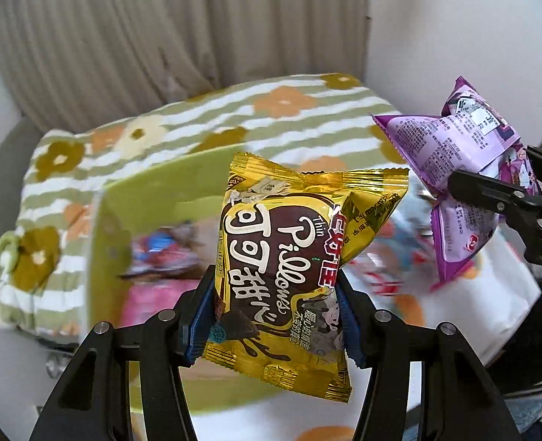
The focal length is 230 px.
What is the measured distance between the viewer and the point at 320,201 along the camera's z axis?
0.306 feet

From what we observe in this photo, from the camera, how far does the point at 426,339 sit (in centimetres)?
6.1

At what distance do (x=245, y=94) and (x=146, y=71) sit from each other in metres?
0.60

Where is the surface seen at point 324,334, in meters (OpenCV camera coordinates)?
(0.021, 0.046, 0.084)

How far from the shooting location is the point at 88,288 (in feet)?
0.71

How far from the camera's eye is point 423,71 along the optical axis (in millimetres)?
776

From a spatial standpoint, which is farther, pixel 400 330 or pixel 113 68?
pixel 113 68

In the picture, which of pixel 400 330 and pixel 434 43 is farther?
pixel 434 43

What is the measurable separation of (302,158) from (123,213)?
0.59m

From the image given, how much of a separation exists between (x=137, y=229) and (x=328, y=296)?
1.265 ft

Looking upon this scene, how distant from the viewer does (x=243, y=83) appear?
1144 mm

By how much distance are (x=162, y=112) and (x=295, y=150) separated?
2.461 ft

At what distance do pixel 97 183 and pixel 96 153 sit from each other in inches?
9.50

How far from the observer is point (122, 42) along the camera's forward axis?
0.77 m

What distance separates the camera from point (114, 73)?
3.006ft

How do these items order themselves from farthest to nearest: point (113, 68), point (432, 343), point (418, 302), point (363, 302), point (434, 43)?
point (113, 68), point (434, 43), point (418, 302), point (363, 302), point (432, 343)

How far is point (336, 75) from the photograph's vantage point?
1.16 m

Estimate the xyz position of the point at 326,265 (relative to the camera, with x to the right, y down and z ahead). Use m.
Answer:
(0.021, 0.017, 0.086)

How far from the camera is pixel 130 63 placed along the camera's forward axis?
898 mm

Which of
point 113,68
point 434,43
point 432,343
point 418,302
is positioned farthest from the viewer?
point 113,68

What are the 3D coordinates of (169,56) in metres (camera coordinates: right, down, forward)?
(-0.551, -0.870, 0.935)

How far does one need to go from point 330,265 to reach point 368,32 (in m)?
1.59

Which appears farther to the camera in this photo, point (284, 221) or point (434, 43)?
point (434, 43)
